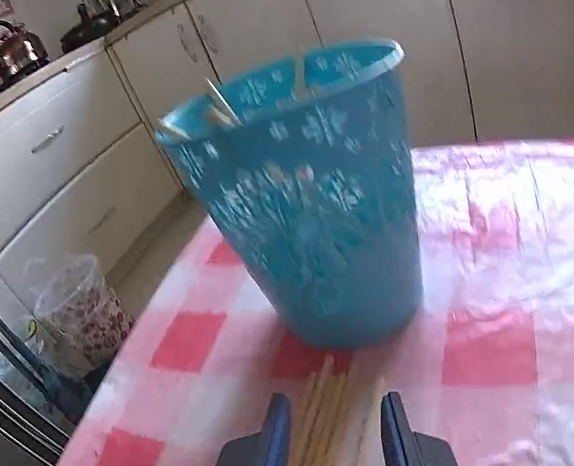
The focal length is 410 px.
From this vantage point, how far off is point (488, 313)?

~228 mm

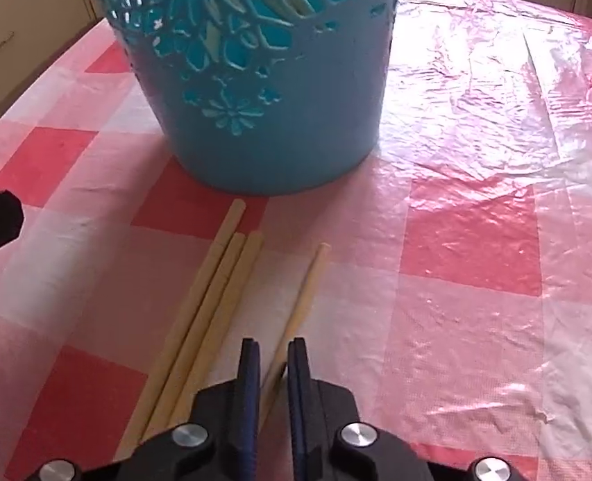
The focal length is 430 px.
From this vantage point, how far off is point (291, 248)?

~158 mm

